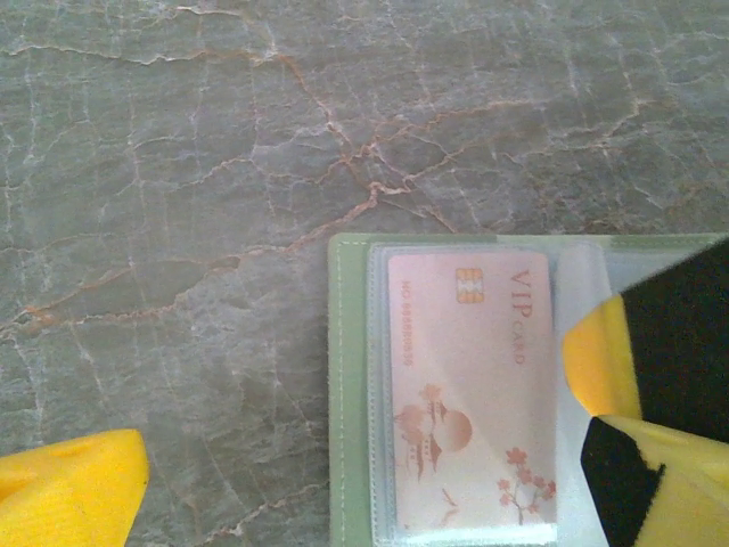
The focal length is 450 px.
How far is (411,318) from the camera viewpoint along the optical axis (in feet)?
0.48

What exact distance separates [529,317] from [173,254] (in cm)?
12.3

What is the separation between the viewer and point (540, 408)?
0.477 ft

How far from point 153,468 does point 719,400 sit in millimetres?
152

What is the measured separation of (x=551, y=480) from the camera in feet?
0.46

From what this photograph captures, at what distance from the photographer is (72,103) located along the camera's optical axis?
0.16 metres

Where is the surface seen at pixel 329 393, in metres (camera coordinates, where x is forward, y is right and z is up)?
(0.148, -0.010, -0.039)

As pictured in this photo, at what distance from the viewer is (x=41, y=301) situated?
0.497 ft

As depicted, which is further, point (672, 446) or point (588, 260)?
point (588, 260)

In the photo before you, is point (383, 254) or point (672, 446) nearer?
point (672, 446)

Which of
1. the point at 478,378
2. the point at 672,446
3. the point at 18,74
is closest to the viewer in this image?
the point at 672,446

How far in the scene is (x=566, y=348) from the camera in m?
0.12

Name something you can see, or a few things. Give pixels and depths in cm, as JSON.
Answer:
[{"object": "sage-green folding card holder", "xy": [346, 389], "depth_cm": 14.7}]

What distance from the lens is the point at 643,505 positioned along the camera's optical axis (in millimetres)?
76

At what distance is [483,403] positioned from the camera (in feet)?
0.47

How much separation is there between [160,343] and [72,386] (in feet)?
0.10

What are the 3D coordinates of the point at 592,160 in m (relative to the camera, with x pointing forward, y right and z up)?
(0.166, 0.087, 0.043)

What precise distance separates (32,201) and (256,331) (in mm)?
93
